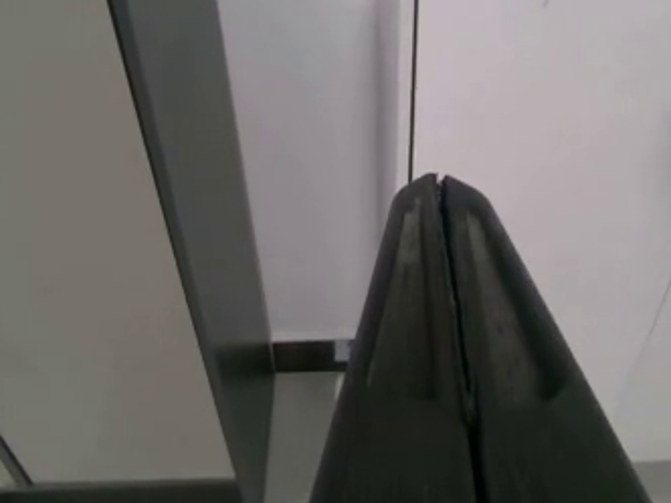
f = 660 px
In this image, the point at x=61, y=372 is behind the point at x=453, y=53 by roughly 17.4 cm.
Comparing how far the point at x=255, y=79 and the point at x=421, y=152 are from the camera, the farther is the point at x=255, y=79.
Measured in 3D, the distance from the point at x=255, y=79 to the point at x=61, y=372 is 34.6 cm.
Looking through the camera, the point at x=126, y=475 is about 70.5 cm away.
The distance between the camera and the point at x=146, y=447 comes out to 67.6 cm.
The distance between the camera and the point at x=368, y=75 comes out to 70.7 cm.
